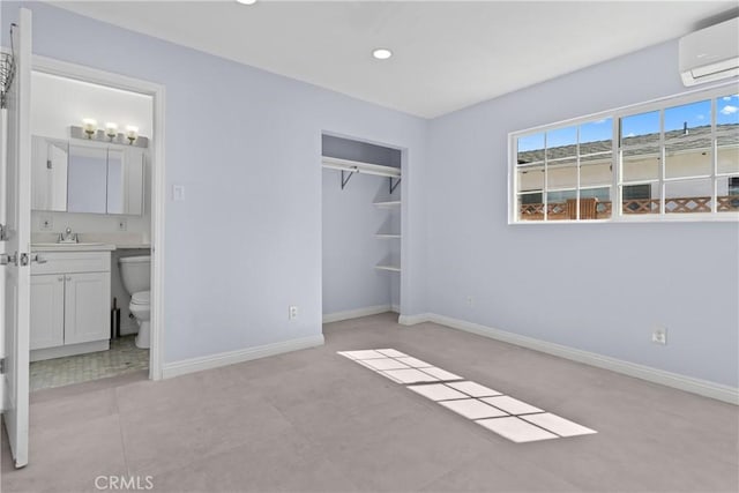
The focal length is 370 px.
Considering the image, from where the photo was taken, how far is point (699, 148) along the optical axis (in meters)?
2.71

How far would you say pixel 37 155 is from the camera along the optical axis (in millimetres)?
3654

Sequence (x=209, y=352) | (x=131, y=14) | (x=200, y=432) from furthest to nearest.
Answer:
(x=209, y=352)
(x=131, y=14)
(x=200, y=432)

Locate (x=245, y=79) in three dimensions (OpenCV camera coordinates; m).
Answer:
(-1.05, -1.42, 3.14)

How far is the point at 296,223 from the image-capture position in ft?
11.4

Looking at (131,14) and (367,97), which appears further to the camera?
(367,97)

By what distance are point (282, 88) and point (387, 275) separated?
113 inches

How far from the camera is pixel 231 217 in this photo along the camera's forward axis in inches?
122

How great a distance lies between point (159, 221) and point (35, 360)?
1.79 metres

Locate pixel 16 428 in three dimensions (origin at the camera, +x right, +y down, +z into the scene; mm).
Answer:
(-1605, 830, 1683)

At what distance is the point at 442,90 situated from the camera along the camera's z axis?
3.73m

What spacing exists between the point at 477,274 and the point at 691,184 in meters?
1.97

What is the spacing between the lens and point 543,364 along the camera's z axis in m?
3.16

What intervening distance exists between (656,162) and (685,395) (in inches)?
68.1

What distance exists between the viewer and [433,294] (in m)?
4.62

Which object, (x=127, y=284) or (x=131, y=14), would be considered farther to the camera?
(x=127, y=284)

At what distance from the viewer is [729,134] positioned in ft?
8.48

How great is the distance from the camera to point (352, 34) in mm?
2682

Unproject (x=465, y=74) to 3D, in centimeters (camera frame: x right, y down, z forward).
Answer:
(87, -156, 335)

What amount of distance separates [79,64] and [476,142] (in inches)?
139

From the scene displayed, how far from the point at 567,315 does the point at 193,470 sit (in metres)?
3.09

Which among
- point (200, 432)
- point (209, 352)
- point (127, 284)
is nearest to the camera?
point (200, 432)
